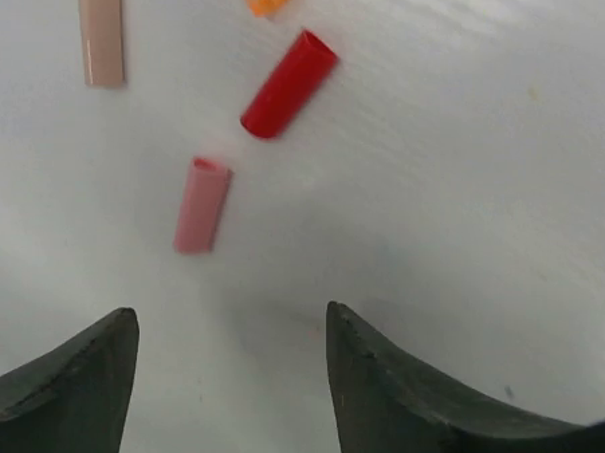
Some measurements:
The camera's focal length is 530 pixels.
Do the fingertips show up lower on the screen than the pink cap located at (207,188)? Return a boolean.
true
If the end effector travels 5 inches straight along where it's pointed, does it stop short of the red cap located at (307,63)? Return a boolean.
false
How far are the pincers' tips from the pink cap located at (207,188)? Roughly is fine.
2 inches
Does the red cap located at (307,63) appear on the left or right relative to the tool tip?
right
